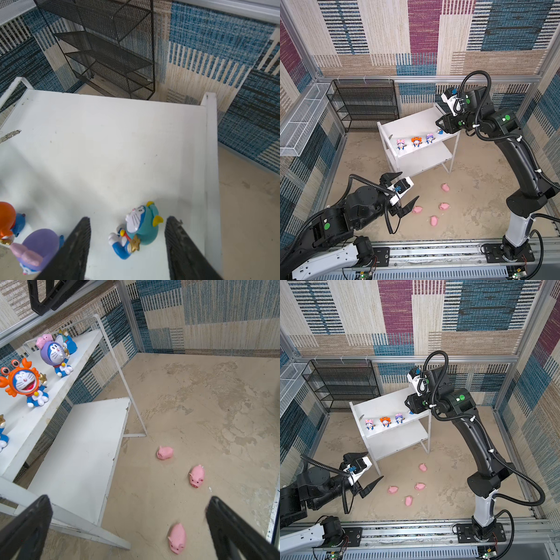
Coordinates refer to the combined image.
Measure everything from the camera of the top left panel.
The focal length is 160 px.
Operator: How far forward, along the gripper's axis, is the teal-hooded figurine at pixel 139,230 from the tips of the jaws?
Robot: 24 mm from the fingertips.
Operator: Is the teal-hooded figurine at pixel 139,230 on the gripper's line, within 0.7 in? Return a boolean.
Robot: False
